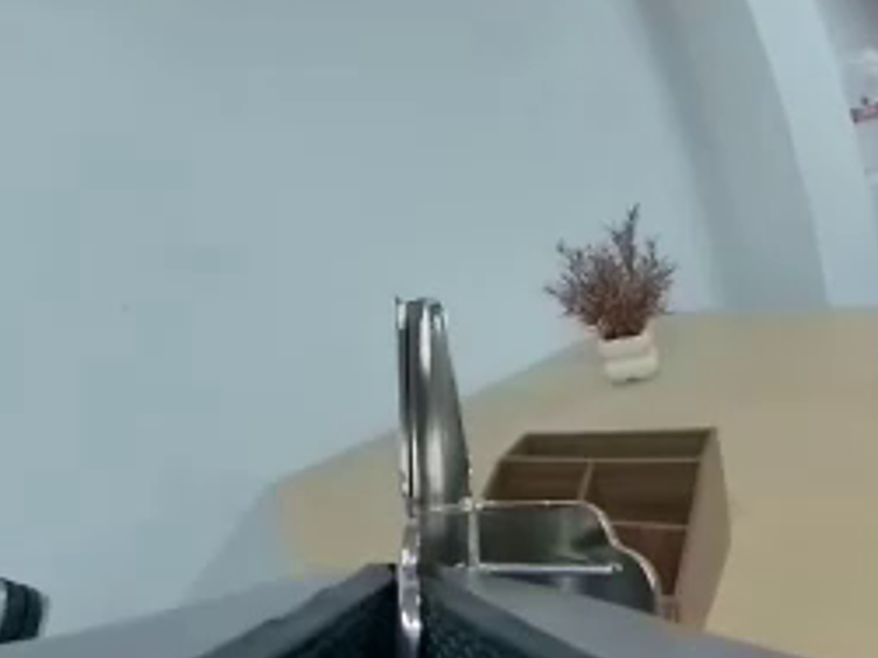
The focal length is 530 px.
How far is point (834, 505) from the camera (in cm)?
36.5
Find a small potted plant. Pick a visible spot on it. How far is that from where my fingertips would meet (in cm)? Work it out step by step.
Where the fingertips would meet: pixel (384, 550), depth ≈ 10.7 cm
Small potted plant: pixel (613, 285), depth ≈ 78.4 cm
Ahead = object depth - fingertip depth = 78.4 - 10.7 = 67.7 cm
Right of the fingertips ≈ 31.0 cm
Down from the fingertips ≈ -8.0 cm
Total distance = sqrt(ahead^2 + right^2 + down^2) = sqrt(67.7^2 + 31.0^2 + (-8.0)^2) = 74.9 cm
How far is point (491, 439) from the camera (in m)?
0.79
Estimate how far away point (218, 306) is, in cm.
85.9
